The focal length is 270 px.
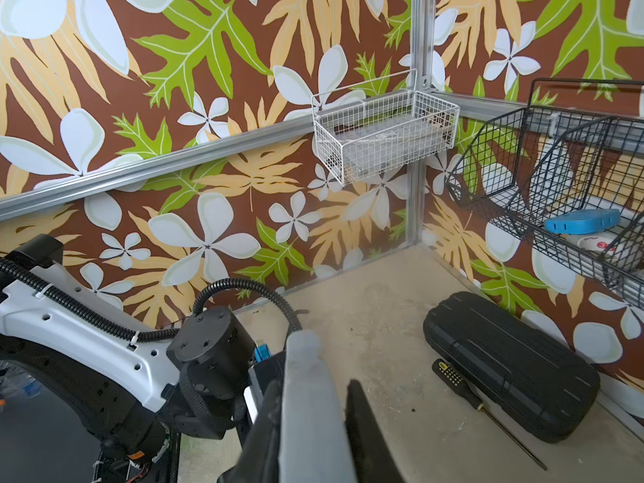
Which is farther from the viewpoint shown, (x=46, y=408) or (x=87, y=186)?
(x=46, y=408)

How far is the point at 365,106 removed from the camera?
0.625 m

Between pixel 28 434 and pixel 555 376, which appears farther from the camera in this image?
pixel 28 434

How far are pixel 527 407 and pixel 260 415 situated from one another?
1.689ft

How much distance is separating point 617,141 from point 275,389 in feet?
1.597

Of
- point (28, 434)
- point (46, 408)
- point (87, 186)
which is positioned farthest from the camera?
point (46, 408)

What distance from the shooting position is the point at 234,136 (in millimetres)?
569

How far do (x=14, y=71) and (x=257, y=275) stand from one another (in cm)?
58.7

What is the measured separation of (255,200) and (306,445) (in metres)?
0.640

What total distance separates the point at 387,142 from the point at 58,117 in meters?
0.593

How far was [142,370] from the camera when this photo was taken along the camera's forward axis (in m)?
0.268

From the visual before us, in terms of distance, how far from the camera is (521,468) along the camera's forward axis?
0.416m

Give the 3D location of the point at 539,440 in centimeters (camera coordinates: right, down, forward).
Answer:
(33.9, 29.0, 43.9)

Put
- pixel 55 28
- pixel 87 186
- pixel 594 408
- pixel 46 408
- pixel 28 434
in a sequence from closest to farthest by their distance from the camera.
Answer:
pixel 55 28 < pixel 594 408 < pixel 87 186 < pixel 28 434 < pixel 46 408

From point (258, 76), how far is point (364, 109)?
24.3cm

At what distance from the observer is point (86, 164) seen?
504 millimetres

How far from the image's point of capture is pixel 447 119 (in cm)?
57.7

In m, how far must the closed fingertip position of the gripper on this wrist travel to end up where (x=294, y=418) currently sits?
0.027

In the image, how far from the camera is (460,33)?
537mm

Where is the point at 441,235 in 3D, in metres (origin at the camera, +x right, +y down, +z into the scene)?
(0.341, -0.016, 0.790)

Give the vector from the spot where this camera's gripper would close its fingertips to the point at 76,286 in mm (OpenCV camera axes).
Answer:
(-252, -7, 176)

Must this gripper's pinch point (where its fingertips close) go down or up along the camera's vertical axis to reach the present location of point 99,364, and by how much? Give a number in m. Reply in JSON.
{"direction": "down", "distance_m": 0.064}

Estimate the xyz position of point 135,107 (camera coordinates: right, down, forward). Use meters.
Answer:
(-0.350, -0.234, 0.492)

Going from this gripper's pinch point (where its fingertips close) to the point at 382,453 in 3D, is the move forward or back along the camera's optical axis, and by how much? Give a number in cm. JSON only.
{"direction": "back", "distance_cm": 3.2}

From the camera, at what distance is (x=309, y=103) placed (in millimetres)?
603

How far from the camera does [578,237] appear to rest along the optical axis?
350 millimetres

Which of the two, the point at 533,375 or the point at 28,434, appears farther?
the point at 28,434
